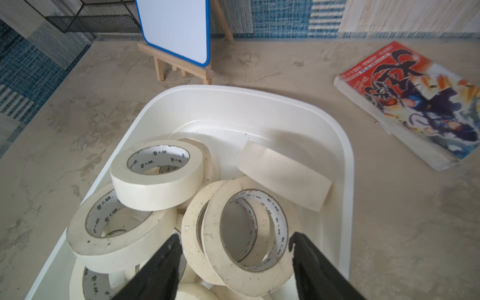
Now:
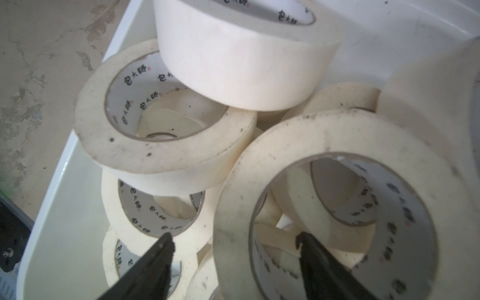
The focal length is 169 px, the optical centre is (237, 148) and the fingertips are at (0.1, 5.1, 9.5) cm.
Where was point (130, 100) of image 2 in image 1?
[99, 218]
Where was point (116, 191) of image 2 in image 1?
[81, 280]
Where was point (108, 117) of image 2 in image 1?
[87, 230]
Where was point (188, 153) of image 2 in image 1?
[130, 238]
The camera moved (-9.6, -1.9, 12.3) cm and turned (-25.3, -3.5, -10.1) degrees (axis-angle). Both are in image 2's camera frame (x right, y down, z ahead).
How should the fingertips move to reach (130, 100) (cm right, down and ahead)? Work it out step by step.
In image 1: (99, 218)
Lens distortion: small, but non-square pixels can throw off triangulation
Depth ≈ 13.0 cm
Right of the camera ≈ -8.2 cm
Down from the camera ≈ -3.4 cm
From the fingertips = (right, down, depth) − fingertips = (-8.2, -3.4, 13.0) − (0.1, 5.1, 9.5) = (-8.3, -8.5, 3.5) cm
Would the fingertips close on that exact spot? no
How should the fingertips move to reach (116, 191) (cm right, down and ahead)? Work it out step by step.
In image 1: (81, 280)
Lens distortion: small, but non-square pixels can throw off triangulation
Depth ≈ 14.9 cm
Right of the camera ≈ -10.7 cm
Down from the camera ≈ 3.5 cm
From the fingertips = (right, down, depth) − fingertips = (-10.7, 3.5, 14.9) − (0.1, 5.1, 9.5) = (-10.8, -1.6, 5.4) cm
Would the fingertips close on that exact spot? no
